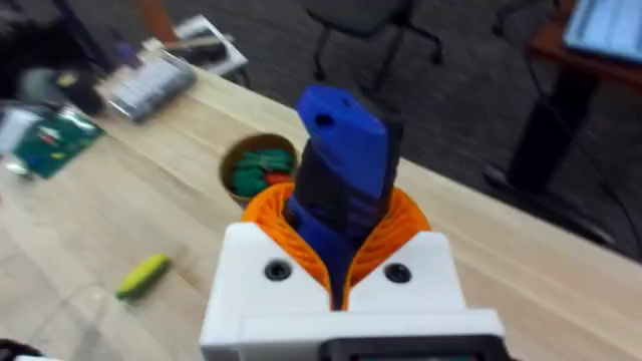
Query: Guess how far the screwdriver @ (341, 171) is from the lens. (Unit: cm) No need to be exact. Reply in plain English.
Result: The screwdriver @ (341, 171) is at a depth of 16 centimeters.
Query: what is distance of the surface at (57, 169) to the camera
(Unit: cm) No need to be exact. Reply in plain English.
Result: Measured from the camera, the surface at (57, 169) is 80 centimeters away.
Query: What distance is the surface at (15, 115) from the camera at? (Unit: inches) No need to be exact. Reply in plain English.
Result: From where the picture was taken, the surface at (15, 115) is about 37 inches away.
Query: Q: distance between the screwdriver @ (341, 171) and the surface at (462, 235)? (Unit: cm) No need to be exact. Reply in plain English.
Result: The actual distance between the screwdriver @ (341, 171) and the surface at (462, 235) is close to 51 centimeters.
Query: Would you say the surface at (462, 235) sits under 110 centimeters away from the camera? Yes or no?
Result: Yes
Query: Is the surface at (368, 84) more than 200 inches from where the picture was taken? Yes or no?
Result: No
